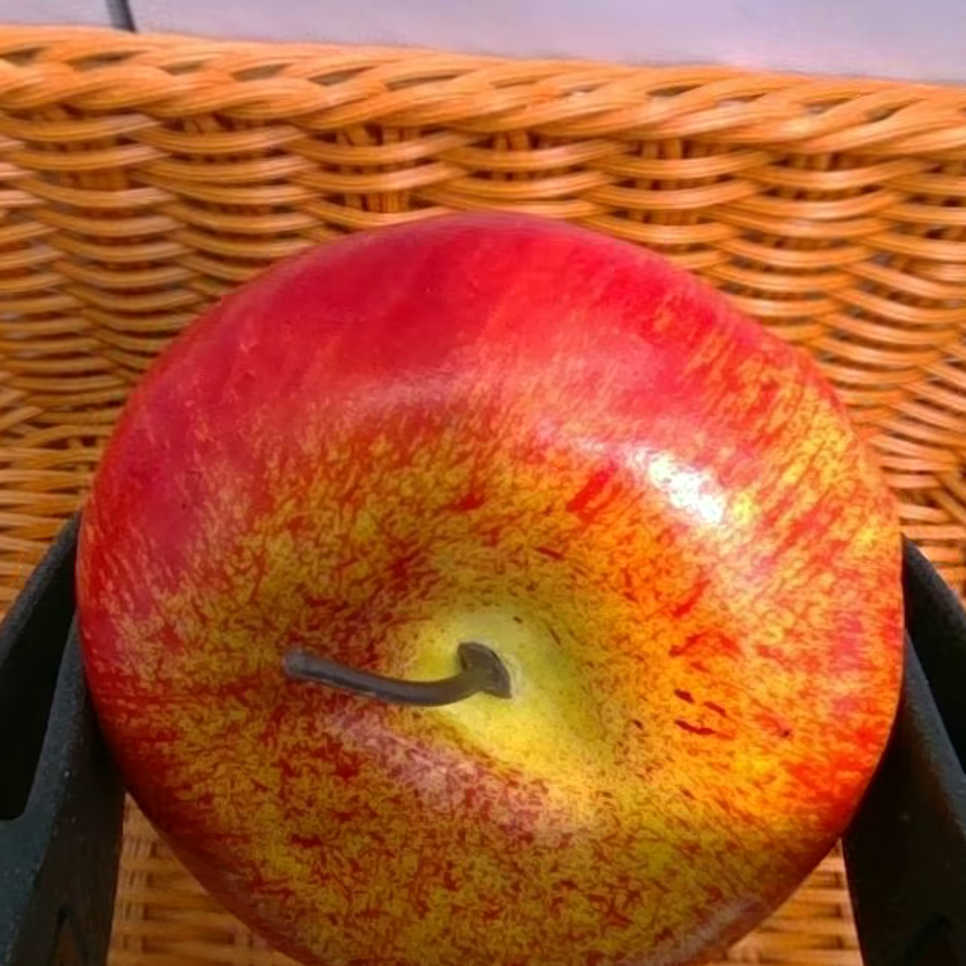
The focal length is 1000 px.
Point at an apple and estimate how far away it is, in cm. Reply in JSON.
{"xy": [487, 562], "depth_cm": 7.4}
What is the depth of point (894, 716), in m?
0.084
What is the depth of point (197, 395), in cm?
7.7
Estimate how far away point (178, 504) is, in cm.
7.7
